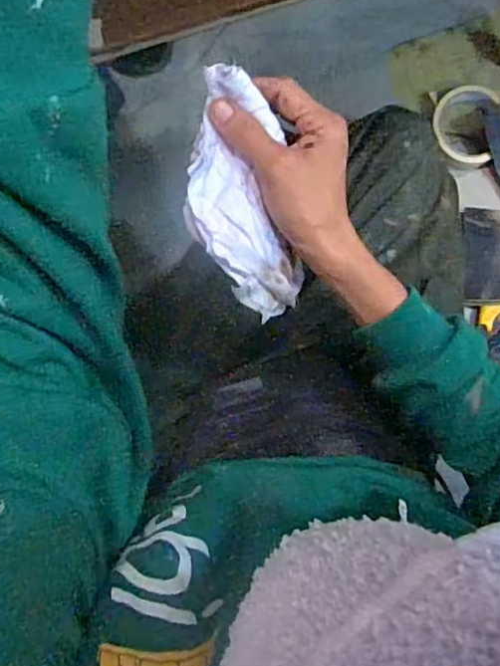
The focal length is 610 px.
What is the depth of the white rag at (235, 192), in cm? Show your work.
Edge pixels: (228, 65), (262, 323)
Physical span ≈ 18.6 cm
Apparent span = √((262 − 228)² + (323 − 65)²) = 260 px
Distance = focal length × physical span ÷ apparent span = 610 × 18.6 ÷ 260 = 43.6 cm
